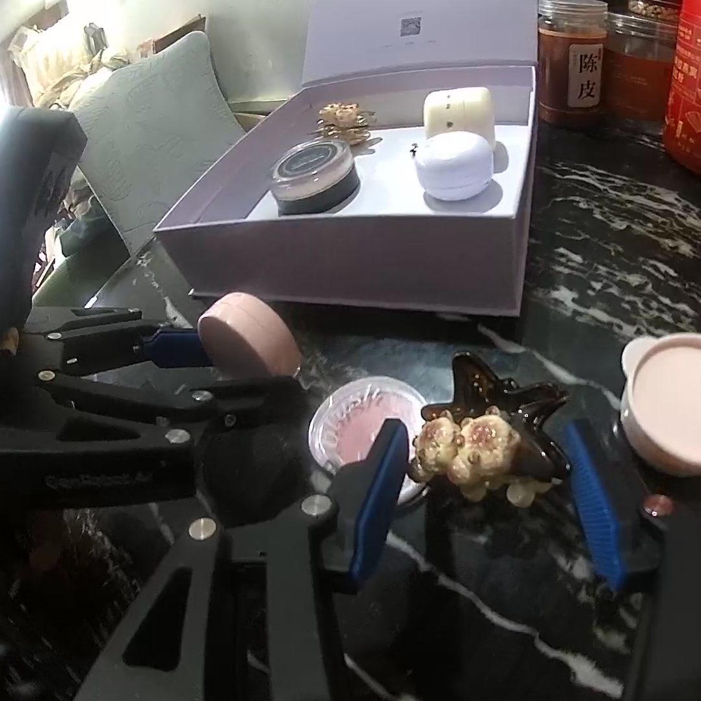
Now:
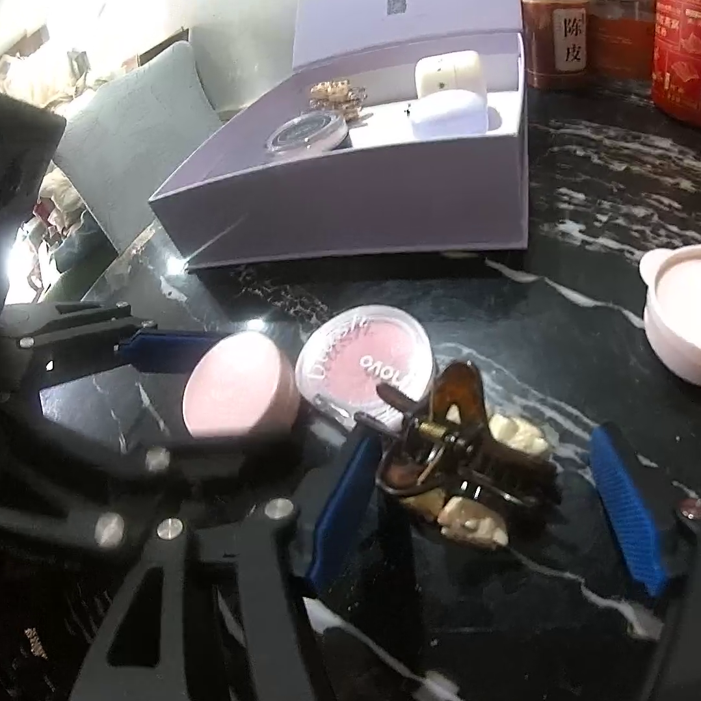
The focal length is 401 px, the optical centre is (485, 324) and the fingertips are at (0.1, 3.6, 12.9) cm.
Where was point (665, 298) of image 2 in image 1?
[641, 391]
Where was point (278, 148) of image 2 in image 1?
[284, 180]
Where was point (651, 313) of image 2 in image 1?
[627, 402]
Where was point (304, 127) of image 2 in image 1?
[311, 157]
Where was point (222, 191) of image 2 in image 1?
[227, 234]
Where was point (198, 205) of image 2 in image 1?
[203, 242]
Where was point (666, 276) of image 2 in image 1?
[647, 365]
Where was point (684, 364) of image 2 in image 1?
[650, 456]
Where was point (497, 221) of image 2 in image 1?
[491, 289]
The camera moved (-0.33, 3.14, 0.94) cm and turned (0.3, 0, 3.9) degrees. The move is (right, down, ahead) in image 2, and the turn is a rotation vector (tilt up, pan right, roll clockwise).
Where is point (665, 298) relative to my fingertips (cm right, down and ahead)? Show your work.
Match in image 1: (641, 391)
Lens distortion: small
Corrected for the turn = (641, 391) rotated by (-0.3, 0, -3.9) degrees = (645, 382)
Parallax in y = 382 - 298 = 84 px
Pixels from centre = 382 - 324 = 58 px
Depth = (focal length * move down - pixels from centre * move ahead) / parallax = (401 * 3.14 - 58 * 0.94) / 84 = (1259.14 - 54.52) / 84 = 1204.62 / 84 = 14.3 cm
Right of the camera: about 7.0 cm
Down from the camera: about -1.0 cm
Offset = (right, down, depth) - fingertips = (7.0, -1.0, 14.3) - (0.1, 3.6, 12.9) = (6.9, -4.6, 1.4) cm
Between the fingers? no
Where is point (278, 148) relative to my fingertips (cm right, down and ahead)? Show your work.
Match in image 1: (284, 180)
Lens distortion: too large to triangulate
Estimated depth: about 22.9 cm
Right of the camera: about -14.2 cm
Down from the camera: about -12.0 cm
Offset = (right, down, depth) - fingertips = (-14.2, -12.0, 22.9) - (0.1, 3.6, 12.9) = (-14.3, -15.6, 10.0) cm
Between the fingers? no
